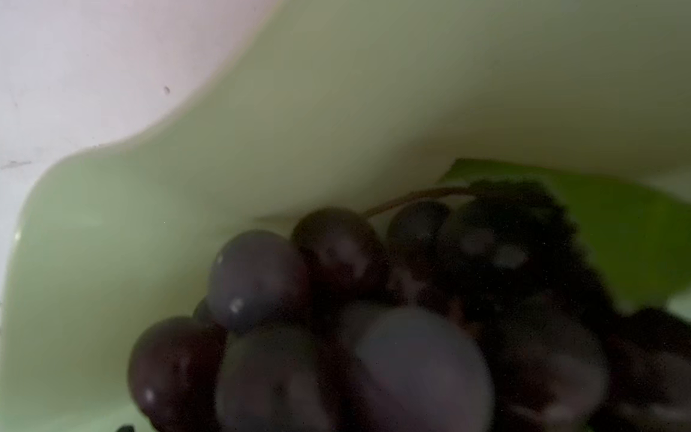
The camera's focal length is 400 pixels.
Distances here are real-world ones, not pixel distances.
distance from the point at <2, 87> to the point at <174, 391>	4.1 inches
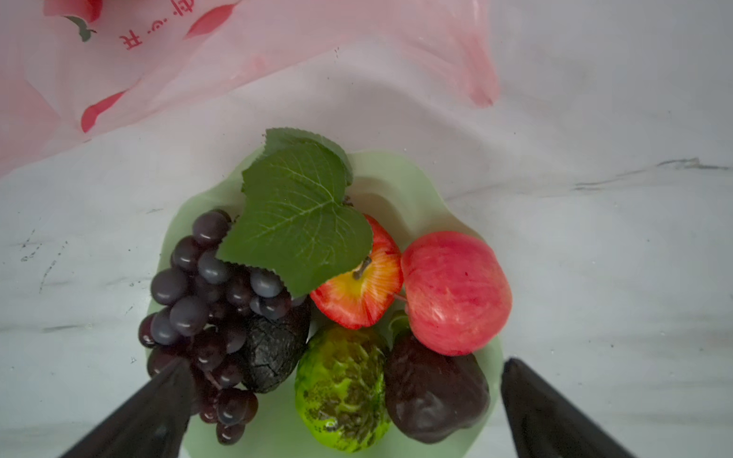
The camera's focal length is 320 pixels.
distance from the point at <161, 299> to the bumpy green fruit at <342, 388>	4.4 inches
